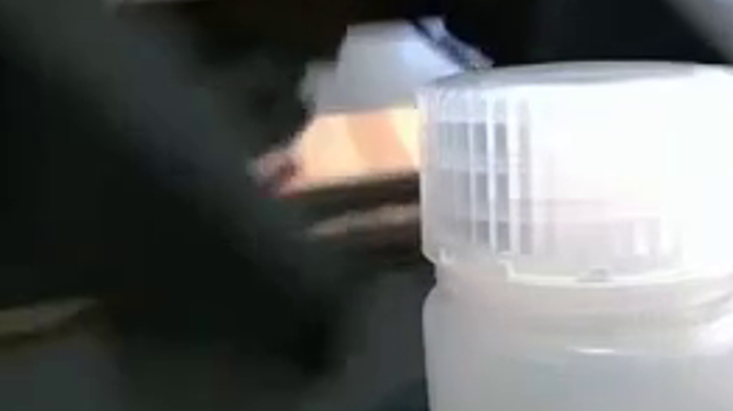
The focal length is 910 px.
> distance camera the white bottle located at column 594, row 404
Approximately 7.6 centimeters
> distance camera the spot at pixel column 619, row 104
Approximately 7.4 centimeters
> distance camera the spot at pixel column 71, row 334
Approximately 60.8 centimeters
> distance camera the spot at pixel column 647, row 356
Approximately 7.5 centimeters
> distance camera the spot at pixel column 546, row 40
Approximately 13.3 centimeters
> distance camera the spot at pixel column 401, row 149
Approximately 74.5 centimeters
